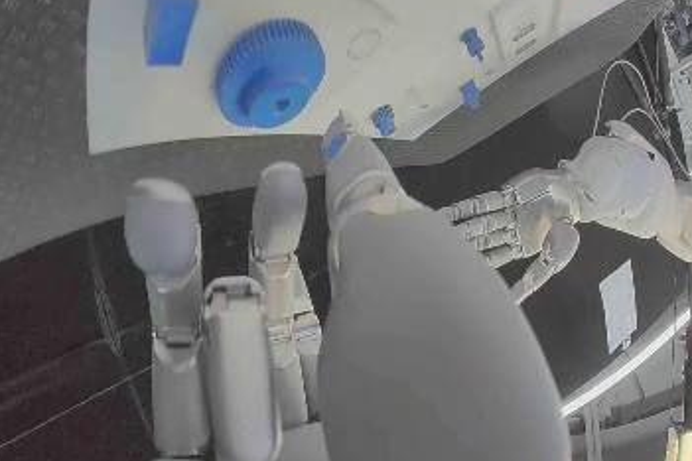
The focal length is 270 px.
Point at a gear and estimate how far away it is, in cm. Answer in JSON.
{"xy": [269, 71], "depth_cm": 10.7}
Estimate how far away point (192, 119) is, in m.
0.128
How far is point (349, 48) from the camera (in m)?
0.144
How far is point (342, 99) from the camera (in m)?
0.197
